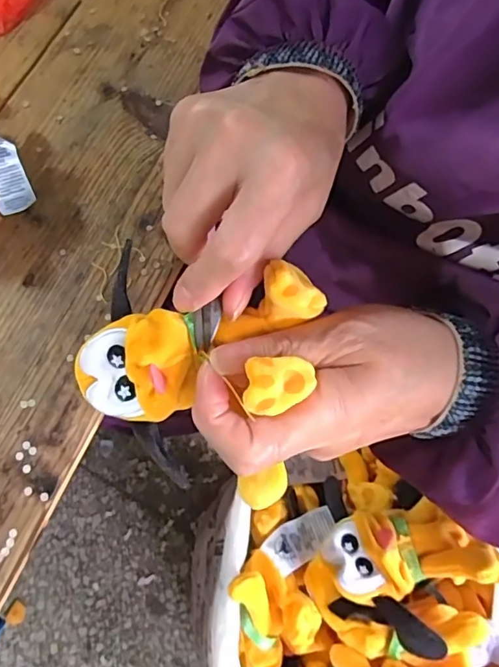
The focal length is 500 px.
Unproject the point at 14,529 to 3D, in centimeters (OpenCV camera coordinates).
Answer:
(-15.4, 12.3, 32.3)

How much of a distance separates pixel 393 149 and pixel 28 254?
0.271 m

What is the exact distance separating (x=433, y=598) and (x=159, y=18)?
21.15 inches

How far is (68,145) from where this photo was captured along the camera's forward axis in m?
0.389

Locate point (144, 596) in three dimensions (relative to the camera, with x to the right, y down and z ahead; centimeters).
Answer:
(-19.1, 43.4, 90.8)

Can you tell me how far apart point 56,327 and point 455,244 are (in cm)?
26.8

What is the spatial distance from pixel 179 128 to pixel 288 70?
62 millimetres

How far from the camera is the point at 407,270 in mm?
311

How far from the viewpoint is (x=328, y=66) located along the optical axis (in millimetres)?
230

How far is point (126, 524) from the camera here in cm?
92.6

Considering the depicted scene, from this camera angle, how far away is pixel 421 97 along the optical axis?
0.239 meters

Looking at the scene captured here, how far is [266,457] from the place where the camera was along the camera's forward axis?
215mm

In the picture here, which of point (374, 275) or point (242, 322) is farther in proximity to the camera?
point (374, 275)

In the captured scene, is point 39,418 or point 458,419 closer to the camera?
point 458,419

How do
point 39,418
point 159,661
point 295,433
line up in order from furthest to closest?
1. point 159,661
2. point 39,418
3. point 295,433

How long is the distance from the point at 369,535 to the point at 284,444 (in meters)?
0.224

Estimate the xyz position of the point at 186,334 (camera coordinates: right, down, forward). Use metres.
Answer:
(-0.031, -0.002, 0.236)

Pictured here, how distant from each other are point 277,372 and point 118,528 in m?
0.817

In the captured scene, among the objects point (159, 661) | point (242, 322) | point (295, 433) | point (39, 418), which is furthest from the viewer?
point (159, 661)

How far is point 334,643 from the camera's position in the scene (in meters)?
0.423

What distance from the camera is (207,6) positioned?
17.35 inches

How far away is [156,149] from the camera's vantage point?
40.3 centimetres

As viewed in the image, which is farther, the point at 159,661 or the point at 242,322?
the point at 159,661
